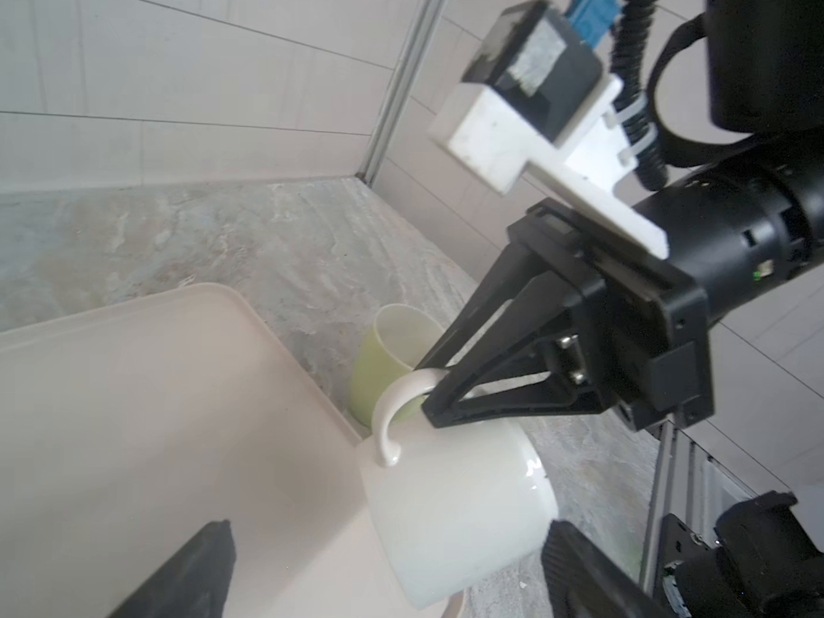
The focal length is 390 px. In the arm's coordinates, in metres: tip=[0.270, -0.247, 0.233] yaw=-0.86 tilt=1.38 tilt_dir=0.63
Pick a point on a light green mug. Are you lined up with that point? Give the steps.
Light green mug: pixel (404, 331)
Where the gripper would land if lowered straight down: below the picture
Error right in the picture ≈ 0.081 m
Error up in the picture ≈ 0.263 m
Picture right, in the arm's axes = (cos(yaw), sin(yaw)) = (cos(-0.86), sin(-0.86)) = (0.652, -0.758)
Picture up, in the arm's axes = (-sin(yaw), cos(yaw)) = (0.758, 0.652)
Move = error right × picture right + error up × picture up = 0.081 × (0.652, -0.758) + 0.263 × (0.758, 0.652) = (0.252, 0.110) m
Goal = tip + move = (0.270, -0.247) + (0.252, 0.110) = (0.522, -0.137) m
Length of the move = √(0.252² + 0.110²) = 0.275 m
Lined up (within 0.02 m)? 0.275 ≥ 0.02, so no
